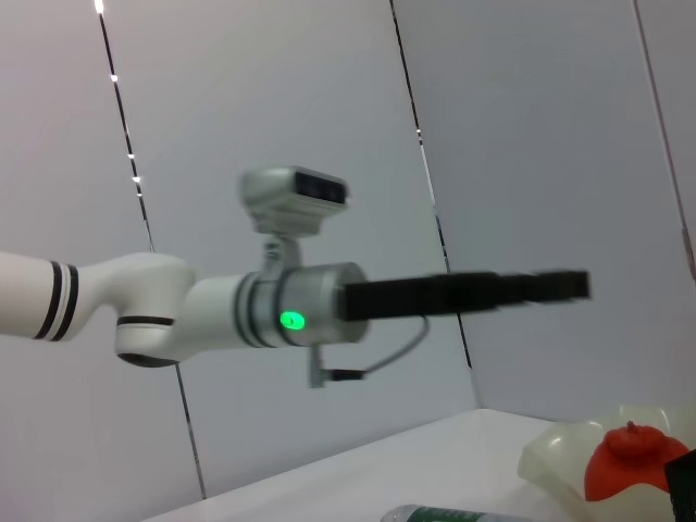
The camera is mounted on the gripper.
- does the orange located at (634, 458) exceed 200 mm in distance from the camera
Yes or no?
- yes
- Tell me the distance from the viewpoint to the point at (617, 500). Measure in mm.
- 450 mm
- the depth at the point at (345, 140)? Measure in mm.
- 933 mm
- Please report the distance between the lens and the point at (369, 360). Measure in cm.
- 92.8 cm
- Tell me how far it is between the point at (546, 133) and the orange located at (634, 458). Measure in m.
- 0.378 m
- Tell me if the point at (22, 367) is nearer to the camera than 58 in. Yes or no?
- yes
